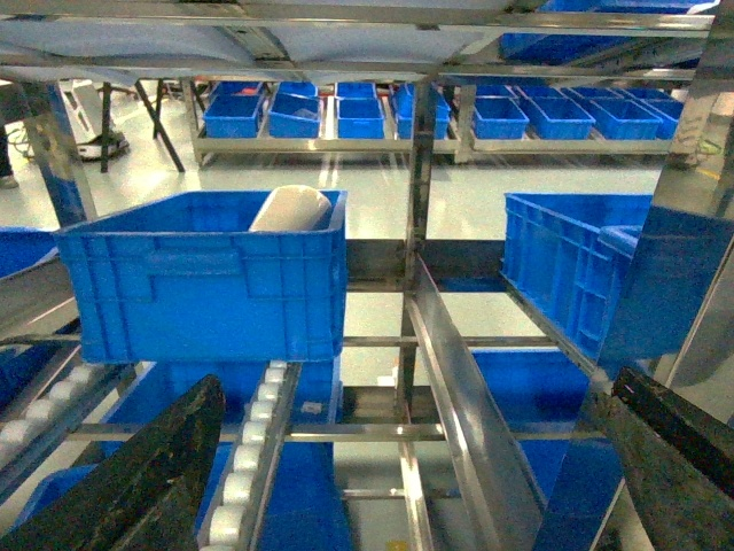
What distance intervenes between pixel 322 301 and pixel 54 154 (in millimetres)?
637

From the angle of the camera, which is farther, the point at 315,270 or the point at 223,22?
the point at 315,270

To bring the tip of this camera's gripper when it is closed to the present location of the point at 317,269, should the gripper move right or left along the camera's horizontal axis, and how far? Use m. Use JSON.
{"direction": "left", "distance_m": 0.078}

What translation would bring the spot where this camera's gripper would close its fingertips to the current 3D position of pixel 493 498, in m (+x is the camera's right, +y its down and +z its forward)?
(0.088, 0.158, 0.296)

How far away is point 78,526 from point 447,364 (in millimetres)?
528

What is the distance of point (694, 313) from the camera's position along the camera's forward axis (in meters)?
0.156

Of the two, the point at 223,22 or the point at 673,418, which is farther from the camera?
the point at 223,22

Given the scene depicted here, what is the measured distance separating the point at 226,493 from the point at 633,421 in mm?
361

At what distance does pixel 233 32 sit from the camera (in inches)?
15.40

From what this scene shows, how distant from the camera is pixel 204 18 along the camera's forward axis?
1.001 ft

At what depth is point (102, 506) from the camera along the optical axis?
0.211 ft

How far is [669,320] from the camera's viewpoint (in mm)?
163

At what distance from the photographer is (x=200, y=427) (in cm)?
8.6

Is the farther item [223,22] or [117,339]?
[117,339]

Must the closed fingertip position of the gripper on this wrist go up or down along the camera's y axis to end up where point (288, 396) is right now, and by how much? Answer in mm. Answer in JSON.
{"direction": "down", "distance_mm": 105}

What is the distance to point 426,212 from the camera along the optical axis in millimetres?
923

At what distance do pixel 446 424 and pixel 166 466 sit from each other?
0.467 m

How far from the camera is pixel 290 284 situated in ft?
1.700

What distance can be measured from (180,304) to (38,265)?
0.463m

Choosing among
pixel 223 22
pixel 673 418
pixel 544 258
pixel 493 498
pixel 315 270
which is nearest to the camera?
pixel 673 418

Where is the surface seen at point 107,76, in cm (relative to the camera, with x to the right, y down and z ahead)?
(-39.4, -30.6, 66.3)

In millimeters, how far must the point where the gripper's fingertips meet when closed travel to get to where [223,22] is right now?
314

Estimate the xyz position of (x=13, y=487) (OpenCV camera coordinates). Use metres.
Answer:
(-0.336, 0.183, 0.422)

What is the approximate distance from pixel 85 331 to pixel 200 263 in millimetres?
161

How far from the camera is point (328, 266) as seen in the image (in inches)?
20.15

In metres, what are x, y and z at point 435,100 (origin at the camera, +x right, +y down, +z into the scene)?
(0.099, -0.338, 0.834)

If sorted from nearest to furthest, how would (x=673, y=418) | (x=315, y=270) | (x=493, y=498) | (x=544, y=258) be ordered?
(x=673, y=418), (x=493, y=498), (x=315, y=270), (x=544, y=258)
